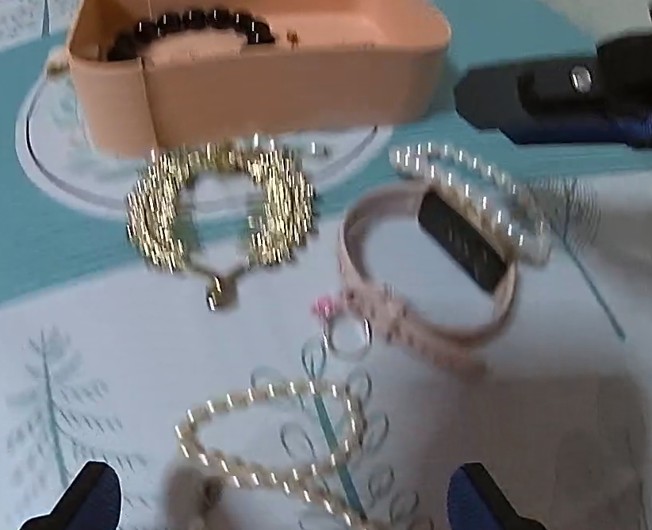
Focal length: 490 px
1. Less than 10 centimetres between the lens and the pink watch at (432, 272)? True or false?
False.
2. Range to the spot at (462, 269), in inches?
7.2
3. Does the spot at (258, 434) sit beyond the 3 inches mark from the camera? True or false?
True.
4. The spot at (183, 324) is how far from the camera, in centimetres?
15.8
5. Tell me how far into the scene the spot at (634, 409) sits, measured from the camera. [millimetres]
158
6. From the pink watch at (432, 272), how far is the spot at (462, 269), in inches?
0.5
